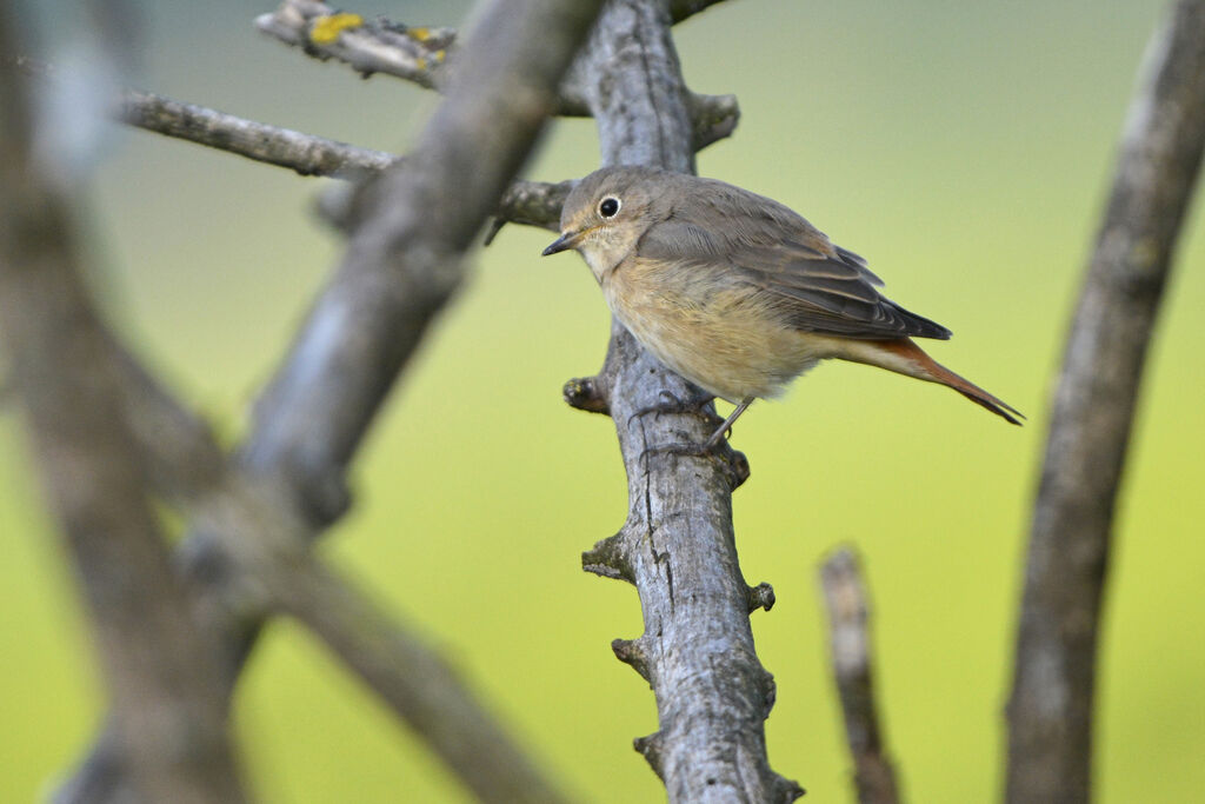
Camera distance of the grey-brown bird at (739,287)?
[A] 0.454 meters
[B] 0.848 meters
A
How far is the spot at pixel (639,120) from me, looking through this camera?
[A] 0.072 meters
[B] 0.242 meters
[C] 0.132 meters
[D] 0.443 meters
D
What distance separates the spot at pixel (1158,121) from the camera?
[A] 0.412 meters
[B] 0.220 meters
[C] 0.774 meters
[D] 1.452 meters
B
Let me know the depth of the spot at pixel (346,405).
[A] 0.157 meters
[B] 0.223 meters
B
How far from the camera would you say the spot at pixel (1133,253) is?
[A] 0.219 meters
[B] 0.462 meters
A
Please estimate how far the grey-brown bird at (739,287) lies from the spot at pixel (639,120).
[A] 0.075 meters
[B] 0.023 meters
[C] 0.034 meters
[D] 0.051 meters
D
